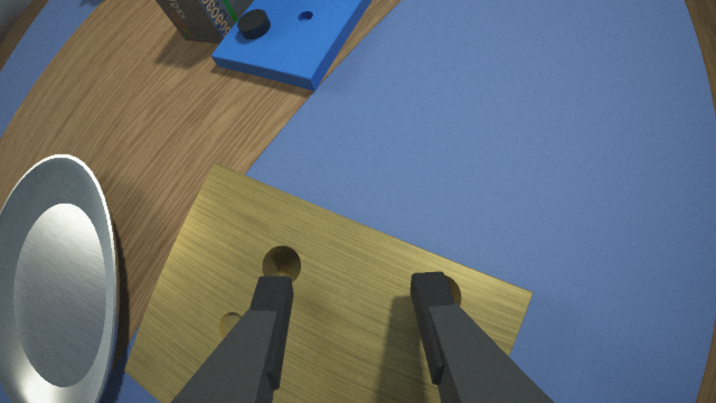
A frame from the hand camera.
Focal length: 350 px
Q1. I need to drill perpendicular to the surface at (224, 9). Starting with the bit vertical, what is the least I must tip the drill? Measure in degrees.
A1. 90 deg.

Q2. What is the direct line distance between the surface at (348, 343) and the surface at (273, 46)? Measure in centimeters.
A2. 16.2 cm.

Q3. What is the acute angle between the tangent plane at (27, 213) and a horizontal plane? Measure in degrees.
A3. 27 deg.

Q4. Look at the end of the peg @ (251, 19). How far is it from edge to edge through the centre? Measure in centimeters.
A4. 1.9 cm.

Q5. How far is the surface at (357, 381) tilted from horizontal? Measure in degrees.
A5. 0 deg.

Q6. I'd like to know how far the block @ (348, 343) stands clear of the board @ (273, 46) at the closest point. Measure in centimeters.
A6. 6.2 cm.

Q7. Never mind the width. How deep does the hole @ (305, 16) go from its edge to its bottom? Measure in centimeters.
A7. 0.5 cm.

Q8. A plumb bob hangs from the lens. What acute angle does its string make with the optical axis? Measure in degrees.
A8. 19 deg.

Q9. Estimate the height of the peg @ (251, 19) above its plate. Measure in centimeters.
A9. 0.8 cm.

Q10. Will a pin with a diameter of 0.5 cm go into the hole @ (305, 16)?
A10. Yes.

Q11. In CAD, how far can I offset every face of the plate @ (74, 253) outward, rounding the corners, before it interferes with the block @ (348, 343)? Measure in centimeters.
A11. 1.1 cm.

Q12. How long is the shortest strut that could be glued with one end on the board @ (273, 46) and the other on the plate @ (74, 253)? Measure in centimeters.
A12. 10.2 cm.

